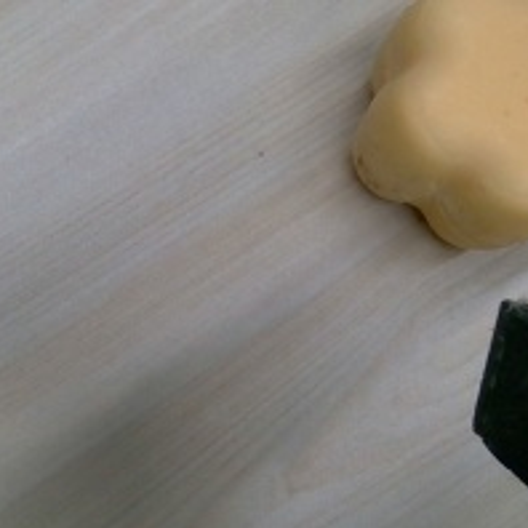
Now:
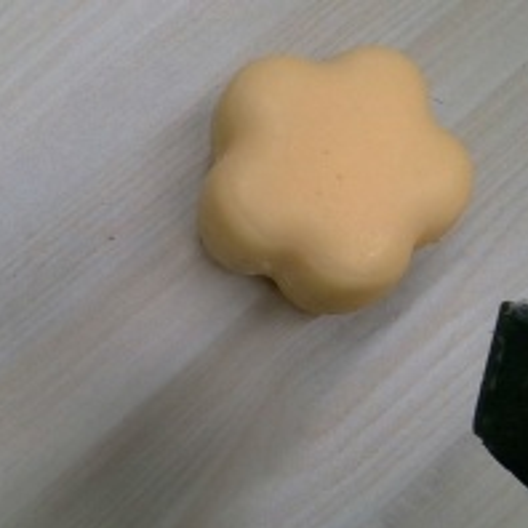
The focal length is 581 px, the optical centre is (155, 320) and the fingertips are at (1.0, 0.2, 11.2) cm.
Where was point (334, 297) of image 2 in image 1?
[501, 223]
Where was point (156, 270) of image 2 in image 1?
[301, 191]
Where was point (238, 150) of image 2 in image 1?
[427, 64]
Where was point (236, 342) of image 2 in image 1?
[373, 272]
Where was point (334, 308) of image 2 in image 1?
[495, 236]
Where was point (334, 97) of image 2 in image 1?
[527, 22]
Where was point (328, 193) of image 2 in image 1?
[515, 115]
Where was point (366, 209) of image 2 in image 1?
out of view
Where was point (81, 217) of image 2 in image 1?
[234, 129]
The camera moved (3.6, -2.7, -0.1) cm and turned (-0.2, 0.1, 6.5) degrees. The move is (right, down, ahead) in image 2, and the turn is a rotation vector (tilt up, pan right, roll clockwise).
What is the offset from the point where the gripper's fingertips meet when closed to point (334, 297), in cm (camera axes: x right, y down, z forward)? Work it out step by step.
In image 1: (501, 223)
Lens distortion: small
Corrected for the turn = (501, 223) rotated by (0.2, -0.1, -6.5) degrees = (487, 183)
Disparity in x = 487 − 334 = 153 px
Pixels from centre = 487 − 155 = 332 px
Depth = (focal length × move right − pixels from centre × move ahead) ÷ disparity = (581 × 3.6 − 332 × (-0.1)) ÷ 153 = (2091.6 − (-33.2)) ÷ 153 = 2124.8 ÷ 153 = 13.9 cm
Right of the camera = (x − centre x) × depth ÷ focal length = (334 − 155) × 13.9 ÷ 581 = 4.3 cm
Down from the camera = (y − centre y) × depth ÷ focal length = (297 − 320) × 13.9 ÷ 581 = -0.6 cm
From the fingertips = (right, down, depth) − fingertips = (4.3, -0.6, 13.9) − (1.0, 0.2, 11.2) = (3.3, -0.8, 2.7) cm
Between the fingers? no
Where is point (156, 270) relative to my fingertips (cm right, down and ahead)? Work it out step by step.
In image 1: (301, 191)
Lens distortion: small
Corrected for the turn = (301, 191) rotated by (0.2, -0.1, -6.5) degrees = (284, 173)
Disparity in x = 284 − 156 = 128 px
Pixels from centre = 284 − 155 = 129 px
Depth = (focal length × move right − pixels from centre × move ahead) ÷ disparity = (581 × 3.6 − 129 × (-0.1)) ÷ 128 = (2091.6 − (-12.9)) ÷ 128 = 2104.5 ÷ 128 = 16.4 cm
Right of the camera = (x − centre x) × depth ÷ focal length = (156 − 155) × 16.4 ÷ 581 = 0.0 cm
Down from the camera = (y − centre y) × depth ÷ focal length = (270 − 320) × 16.4 ÷ 581 = -1.4 cm
From the fingertips = (right, down, depth) − fingertips = (0.0, -1.4, 16.4) − (1.0, 0.2, 11.2) = (-1.0, -1.6, 5.2) cm
Between the fingers? no
